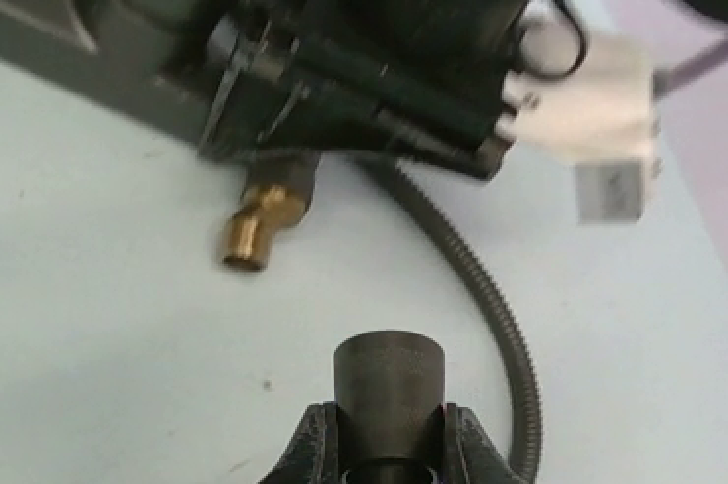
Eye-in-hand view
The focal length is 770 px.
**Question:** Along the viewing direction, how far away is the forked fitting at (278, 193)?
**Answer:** 308 millimeters

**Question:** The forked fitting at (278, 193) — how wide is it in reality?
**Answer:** 24 millimeters

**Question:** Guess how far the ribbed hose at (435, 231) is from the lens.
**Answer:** 396 millimeters

